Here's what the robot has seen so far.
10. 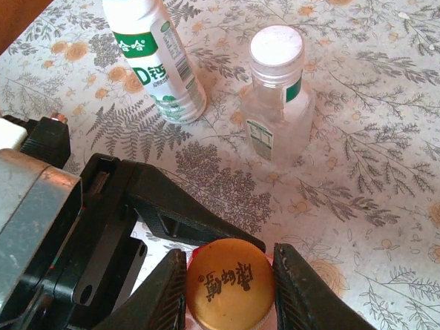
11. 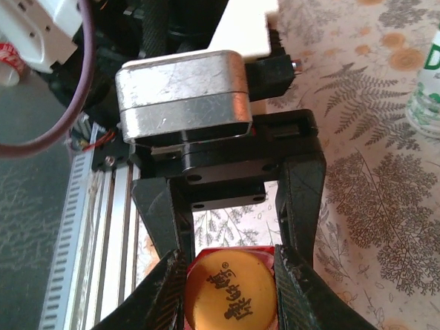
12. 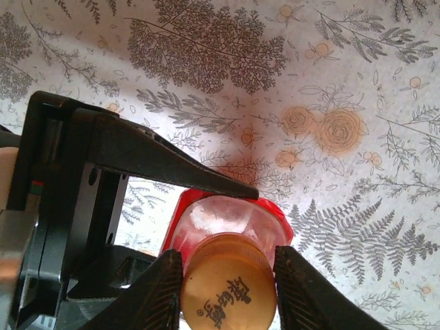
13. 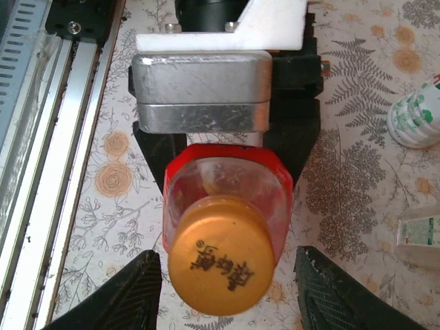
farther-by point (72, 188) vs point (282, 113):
164 mm.
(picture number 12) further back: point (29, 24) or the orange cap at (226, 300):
Point (29, 24).
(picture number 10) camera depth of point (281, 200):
322 mm.
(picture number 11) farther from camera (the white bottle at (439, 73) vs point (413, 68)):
Point (413, 68).
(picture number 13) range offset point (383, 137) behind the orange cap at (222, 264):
282 mm.
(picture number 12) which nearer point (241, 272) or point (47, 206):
Point (241, 272).
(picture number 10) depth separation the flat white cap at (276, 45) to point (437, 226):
78 mm.
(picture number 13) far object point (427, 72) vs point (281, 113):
Point (427, 72).
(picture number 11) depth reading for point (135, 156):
153 mm.
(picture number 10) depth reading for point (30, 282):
81 mm.
